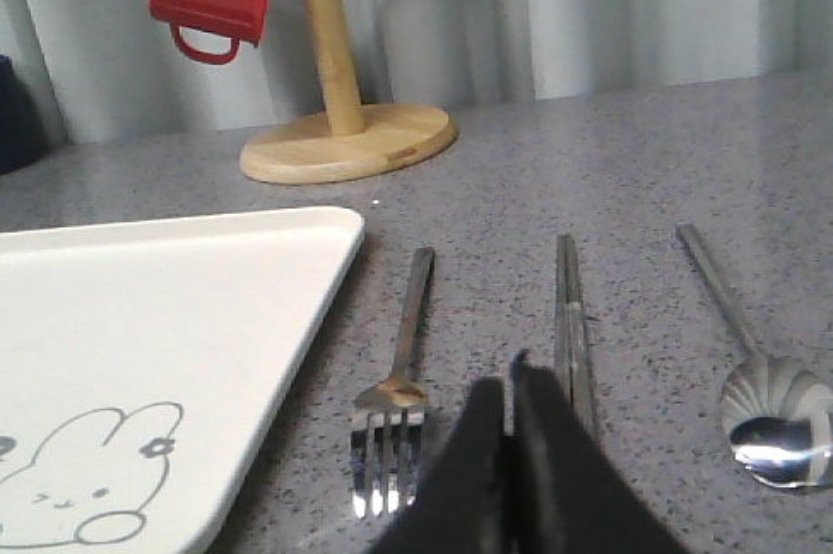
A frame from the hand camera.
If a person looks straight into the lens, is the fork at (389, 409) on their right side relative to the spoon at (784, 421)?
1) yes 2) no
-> 1)
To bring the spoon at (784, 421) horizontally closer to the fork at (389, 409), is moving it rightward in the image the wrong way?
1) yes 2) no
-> 1)
